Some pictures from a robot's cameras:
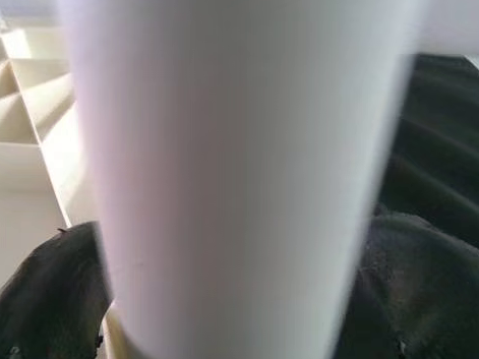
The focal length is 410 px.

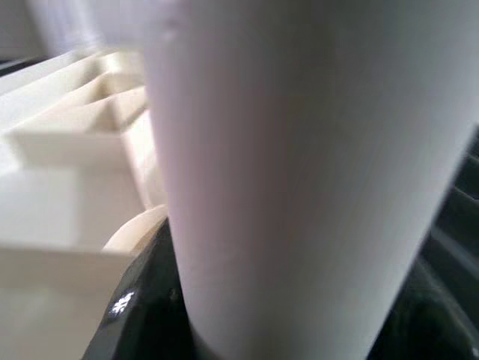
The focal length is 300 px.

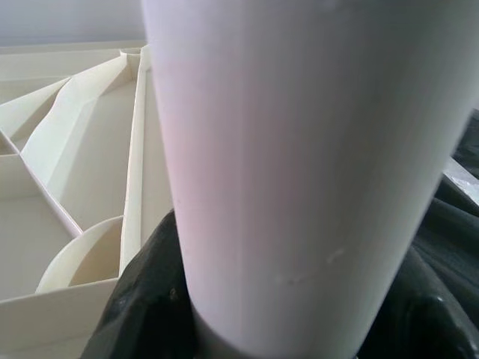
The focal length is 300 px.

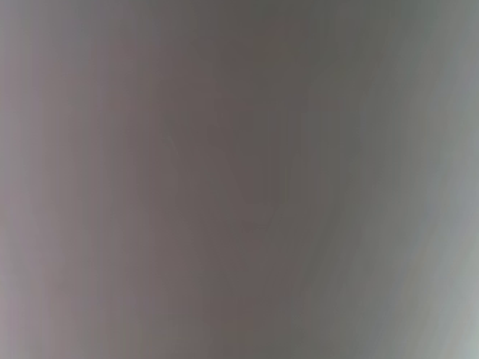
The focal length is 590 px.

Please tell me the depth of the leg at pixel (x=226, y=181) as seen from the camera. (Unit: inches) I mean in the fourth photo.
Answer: About 2.0 in
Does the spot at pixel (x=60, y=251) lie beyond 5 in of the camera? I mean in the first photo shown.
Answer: Nope
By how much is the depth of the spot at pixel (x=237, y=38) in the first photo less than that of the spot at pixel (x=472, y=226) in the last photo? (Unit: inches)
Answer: 1.0 in
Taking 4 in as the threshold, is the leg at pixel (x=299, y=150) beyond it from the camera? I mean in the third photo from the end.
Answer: Nope
